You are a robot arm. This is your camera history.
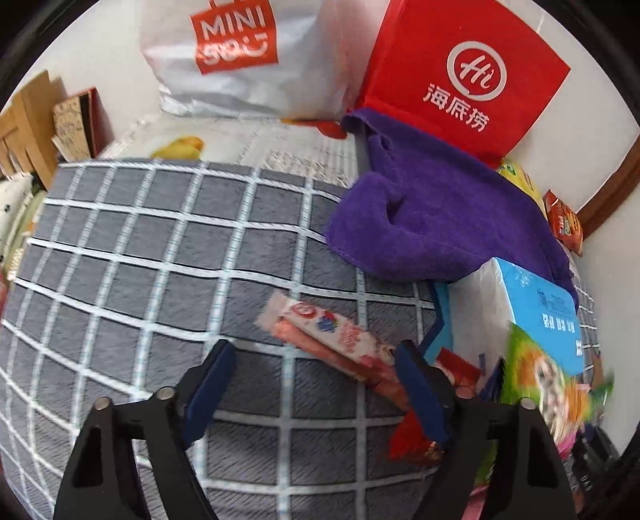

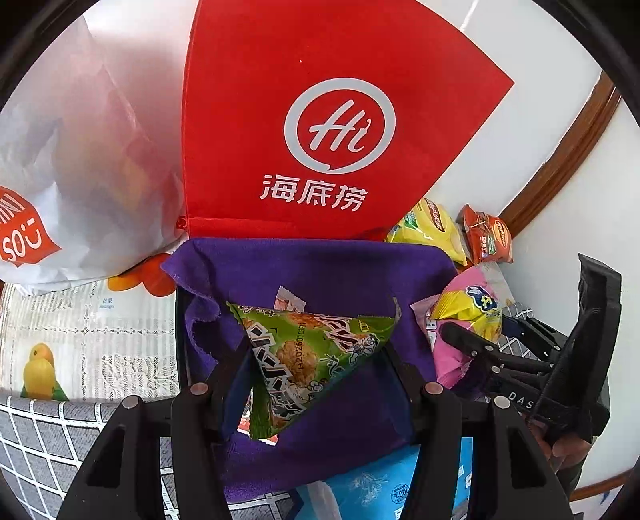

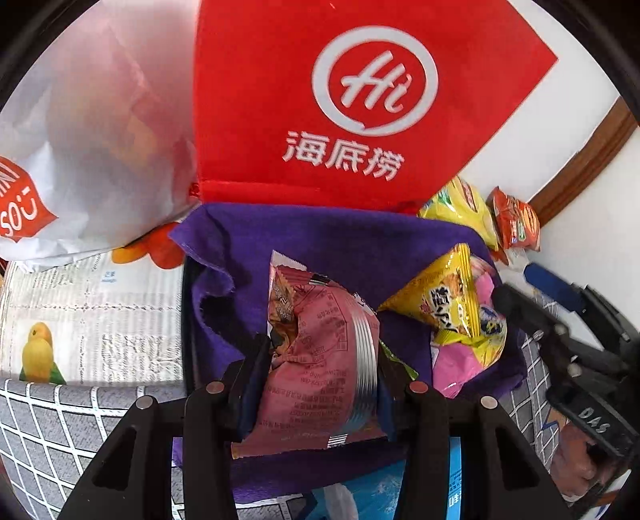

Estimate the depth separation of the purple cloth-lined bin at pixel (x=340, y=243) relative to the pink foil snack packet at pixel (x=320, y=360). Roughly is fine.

approx. 148 mm

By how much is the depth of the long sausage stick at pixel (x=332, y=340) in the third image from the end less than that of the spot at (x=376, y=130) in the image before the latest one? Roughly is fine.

44 mm

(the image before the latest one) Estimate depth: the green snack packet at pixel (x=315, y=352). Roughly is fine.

approx. 98 mm

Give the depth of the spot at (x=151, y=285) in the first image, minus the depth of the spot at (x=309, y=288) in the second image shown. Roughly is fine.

-128 mm

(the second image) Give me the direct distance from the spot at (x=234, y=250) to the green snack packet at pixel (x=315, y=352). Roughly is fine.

approx. 154 mm

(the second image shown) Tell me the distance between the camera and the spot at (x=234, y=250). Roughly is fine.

approx. 220 mm

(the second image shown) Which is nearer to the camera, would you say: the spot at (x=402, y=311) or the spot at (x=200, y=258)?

the spot at (x=200, y=258)

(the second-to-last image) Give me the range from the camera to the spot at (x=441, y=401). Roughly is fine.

approx. 64 mm

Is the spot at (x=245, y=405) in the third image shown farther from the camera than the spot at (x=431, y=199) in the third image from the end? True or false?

false

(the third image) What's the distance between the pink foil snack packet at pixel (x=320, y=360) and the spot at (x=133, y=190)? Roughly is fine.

approx. 177 mm

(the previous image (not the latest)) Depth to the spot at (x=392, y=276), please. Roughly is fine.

approx. 297 mm

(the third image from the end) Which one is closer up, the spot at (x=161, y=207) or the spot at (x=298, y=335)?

the spot at (x=298, y=335)

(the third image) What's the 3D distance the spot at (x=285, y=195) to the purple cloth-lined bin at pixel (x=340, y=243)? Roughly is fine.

approx. 70 mm

